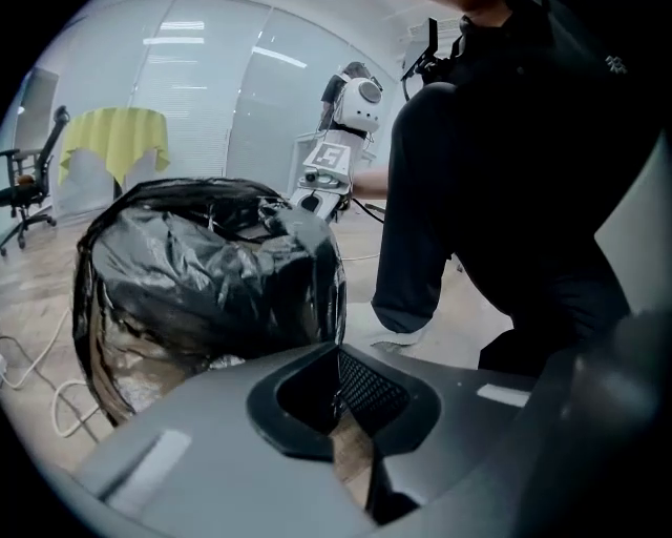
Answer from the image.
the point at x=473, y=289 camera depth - 0.839 m.
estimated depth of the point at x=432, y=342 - 0.426 m.
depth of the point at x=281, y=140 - 1.514 m.
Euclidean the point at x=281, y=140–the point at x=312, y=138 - 0.478 m.
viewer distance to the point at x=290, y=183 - 1.812 m.
